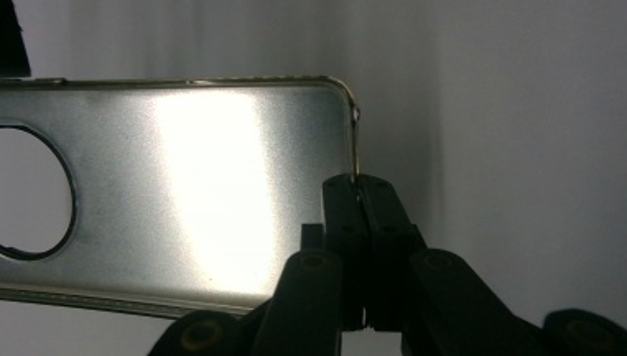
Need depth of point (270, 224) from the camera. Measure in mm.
Approx. 119 millimetres.
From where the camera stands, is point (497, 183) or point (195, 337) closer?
Point (195, 337).
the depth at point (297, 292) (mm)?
Approx. 61 millimetres.
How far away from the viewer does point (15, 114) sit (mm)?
Approx. 119 millimetres.
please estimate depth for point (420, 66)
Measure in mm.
Approx. 141 millimetres.
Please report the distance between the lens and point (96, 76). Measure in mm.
Approx. 225 millimetres.
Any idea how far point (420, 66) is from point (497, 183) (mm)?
Approx. 54 millimetres.
